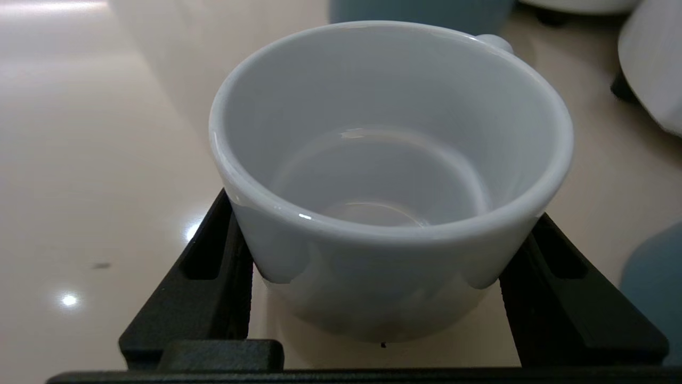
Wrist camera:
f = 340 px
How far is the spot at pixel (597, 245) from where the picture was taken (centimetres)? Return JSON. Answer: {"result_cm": 15.1}
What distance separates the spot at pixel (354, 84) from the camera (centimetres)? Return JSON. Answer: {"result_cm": 10.6}
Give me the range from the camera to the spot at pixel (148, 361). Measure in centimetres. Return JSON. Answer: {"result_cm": 6.1}
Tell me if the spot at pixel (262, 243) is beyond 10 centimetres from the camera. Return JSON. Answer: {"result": false}
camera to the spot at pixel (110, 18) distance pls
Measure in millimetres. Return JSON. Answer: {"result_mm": 236}
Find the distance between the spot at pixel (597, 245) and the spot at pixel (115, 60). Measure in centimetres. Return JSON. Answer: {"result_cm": 27.9}
